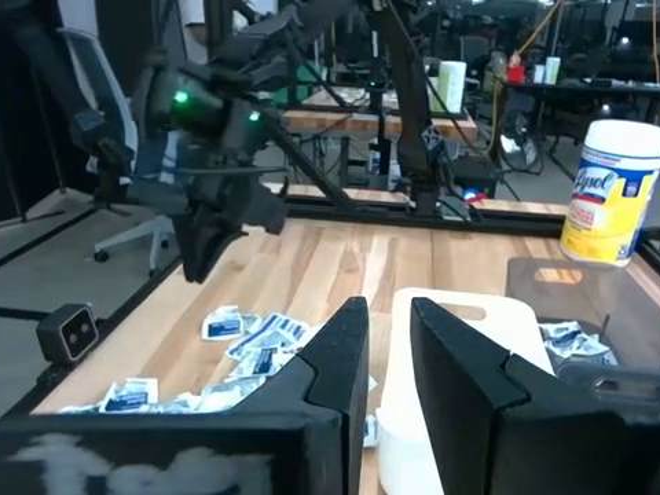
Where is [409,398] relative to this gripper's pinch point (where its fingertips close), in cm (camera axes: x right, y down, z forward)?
(4.8, 10.5, 25.2)

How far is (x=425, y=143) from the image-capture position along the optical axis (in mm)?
742

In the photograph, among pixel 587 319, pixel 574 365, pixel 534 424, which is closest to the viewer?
pixel 534 424

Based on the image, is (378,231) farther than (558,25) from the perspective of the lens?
No

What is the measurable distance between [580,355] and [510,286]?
108mm

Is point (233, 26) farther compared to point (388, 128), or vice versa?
point (388, 128)

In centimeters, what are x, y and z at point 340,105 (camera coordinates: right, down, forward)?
(5.1, -66.5, 207.6)

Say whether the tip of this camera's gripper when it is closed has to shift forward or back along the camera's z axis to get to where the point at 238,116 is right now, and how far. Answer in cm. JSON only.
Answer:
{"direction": "forward", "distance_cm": 33.9}

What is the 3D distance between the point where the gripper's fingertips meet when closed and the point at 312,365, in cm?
4.2

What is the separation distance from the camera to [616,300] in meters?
0.517

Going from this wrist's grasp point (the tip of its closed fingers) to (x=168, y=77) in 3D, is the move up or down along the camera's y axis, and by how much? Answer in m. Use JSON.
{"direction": "up", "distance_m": 0.169}

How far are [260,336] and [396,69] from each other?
451mm

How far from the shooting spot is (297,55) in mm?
480

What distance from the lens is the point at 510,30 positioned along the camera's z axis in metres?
3.835

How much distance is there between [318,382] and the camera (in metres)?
0.066

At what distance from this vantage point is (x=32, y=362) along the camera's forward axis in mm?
1814

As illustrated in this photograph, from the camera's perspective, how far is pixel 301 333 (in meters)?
0.529

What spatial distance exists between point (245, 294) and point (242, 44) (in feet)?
1.041

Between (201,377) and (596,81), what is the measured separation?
4072 mm

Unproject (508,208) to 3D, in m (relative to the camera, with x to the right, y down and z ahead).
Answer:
(0.353, -0.077, 0.858)

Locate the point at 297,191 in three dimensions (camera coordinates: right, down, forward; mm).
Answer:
(-66, -118, 947)

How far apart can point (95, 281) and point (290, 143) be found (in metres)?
1.940

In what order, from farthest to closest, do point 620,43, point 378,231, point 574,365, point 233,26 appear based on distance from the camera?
point 620,43 → point 378,231 → point 233,26 → point 574,365

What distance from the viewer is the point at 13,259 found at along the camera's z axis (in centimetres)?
255.4

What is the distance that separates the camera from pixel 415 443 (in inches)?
12.58

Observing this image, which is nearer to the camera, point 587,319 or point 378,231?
point 587,319

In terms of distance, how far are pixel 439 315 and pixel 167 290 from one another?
1.912ft
